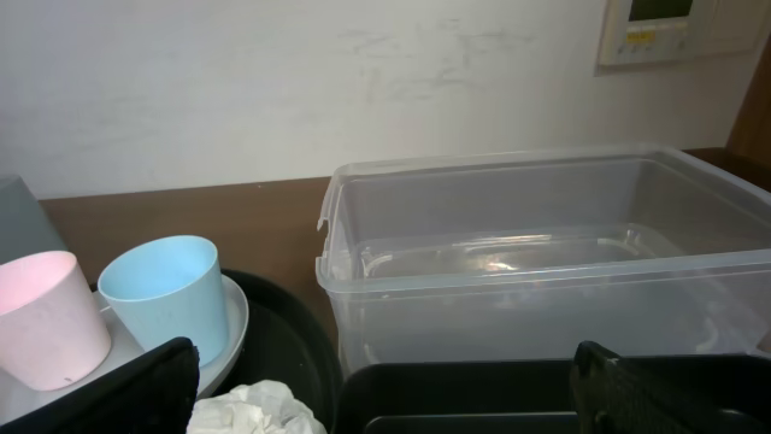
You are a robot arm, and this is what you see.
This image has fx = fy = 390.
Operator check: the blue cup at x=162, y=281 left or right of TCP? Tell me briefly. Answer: Left, as far as I can tell.
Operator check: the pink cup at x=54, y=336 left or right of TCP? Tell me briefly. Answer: Left, as far as I can tell.
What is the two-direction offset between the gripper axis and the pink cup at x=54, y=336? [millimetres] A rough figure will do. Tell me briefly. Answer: Move the gripper 228 millimeters left and 117 millimeters down.
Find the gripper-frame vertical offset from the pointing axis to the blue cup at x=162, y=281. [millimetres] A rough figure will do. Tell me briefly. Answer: Go 99 millimeters down.
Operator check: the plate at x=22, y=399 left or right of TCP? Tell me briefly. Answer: Left, as far as I can tell.
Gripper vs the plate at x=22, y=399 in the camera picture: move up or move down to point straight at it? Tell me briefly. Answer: Down in the wrist-cam view.
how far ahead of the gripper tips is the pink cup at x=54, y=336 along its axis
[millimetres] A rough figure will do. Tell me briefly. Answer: 136 millimeters.
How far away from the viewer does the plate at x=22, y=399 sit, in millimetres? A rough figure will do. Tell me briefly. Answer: It's roughly 284 millimeters from the lens.
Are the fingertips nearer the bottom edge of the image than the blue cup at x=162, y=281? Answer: Yes.
